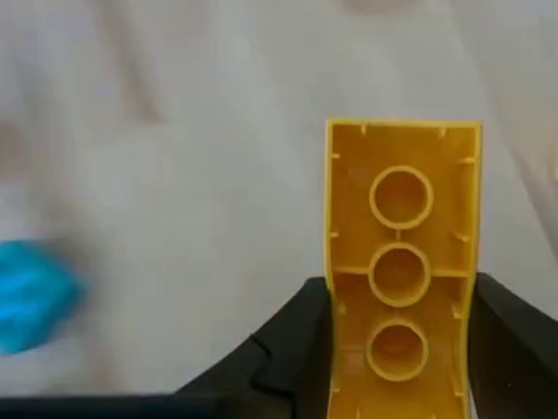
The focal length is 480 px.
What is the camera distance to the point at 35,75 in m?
0.221

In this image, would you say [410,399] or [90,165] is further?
[90,165]

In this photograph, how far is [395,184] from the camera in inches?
3.80

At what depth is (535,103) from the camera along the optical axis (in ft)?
0.600

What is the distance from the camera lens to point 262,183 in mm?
201

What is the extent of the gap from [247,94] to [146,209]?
64 millimetres

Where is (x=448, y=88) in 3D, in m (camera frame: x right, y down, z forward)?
(0.070, -0.050, 0.190)

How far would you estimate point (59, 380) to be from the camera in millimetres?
210

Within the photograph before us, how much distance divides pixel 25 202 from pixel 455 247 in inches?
7.40

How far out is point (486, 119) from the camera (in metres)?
0.186

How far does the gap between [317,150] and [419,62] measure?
0.056 m

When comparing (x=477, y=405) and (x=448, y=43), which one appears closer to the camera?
(x=477, y=405)

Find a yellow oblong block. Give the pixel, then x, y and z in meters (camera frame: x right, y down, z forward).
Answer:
(401,237), at (0.026, 0.006, 0.097)

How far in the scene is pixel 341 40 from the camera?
7.84 inches

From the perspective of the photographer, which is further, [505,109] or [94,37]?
[94,37]

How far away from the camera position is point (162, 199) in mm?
208

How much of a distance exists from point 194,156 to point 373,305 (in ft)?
0.419

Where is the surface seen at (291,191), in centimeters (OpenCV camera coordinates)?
(0.6, -0.7, 19.8)
